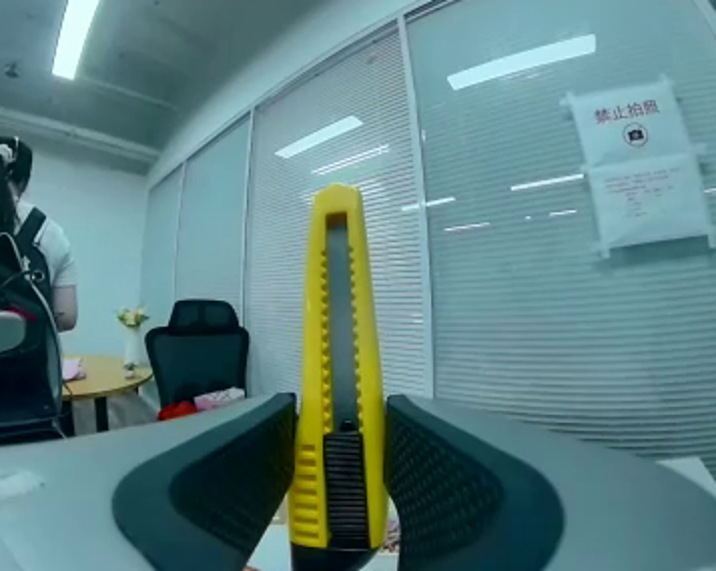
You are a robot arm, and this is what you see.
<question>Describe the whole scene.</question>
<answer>A gripper with dark textured fingers holds a yellow utility knife upright in an office-like room. Behind it are glass partitions with blinds, two paper notices, and a black office chair. On the left, a person stands facing away near a round wooden table with a vase of flowers.</answer>
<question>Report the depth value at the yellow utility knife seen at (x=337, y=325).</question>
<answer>112 mm</answer>
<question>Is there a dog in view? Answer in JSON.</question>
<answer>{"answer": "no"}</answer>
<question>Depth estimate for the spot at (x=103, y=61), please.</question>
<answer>1995 mm</answer>
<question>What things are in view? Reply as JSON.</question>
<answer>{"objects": ["yellow utility knife", "gripper fingers", "black office chair", "round wooden table", "vase of flowers", "person", "glass partitions", "blinds", "paper notices", "ceiling light"]}</answer>
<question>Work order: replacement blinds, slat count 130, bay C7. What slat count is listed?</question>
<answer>130 slats</answer>
